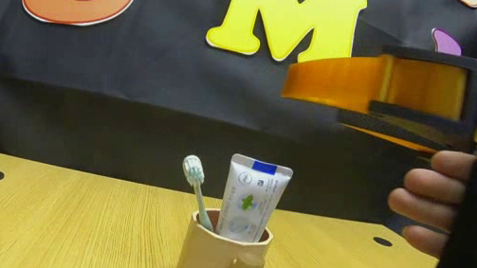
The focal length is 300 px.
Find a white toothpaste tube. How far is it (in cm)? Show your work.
Location: (257, 179)
Edges: (225, 193), (274, 208)
Apparent span = sqrt((274 - 225)^2 + (208 - 193)^2) = 51 px
True span: about 3.9 cm
Depth = focal length * true span / apparent span = 300 * 3.9 / 51 = 22.9 cm
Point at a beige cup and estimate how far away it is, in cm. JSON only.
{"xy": [219, 267], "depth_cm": 22.7}
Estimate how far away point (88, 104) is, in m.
0.548
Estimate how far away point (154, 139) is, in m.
0.586
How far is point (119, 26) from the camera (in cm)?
51.8
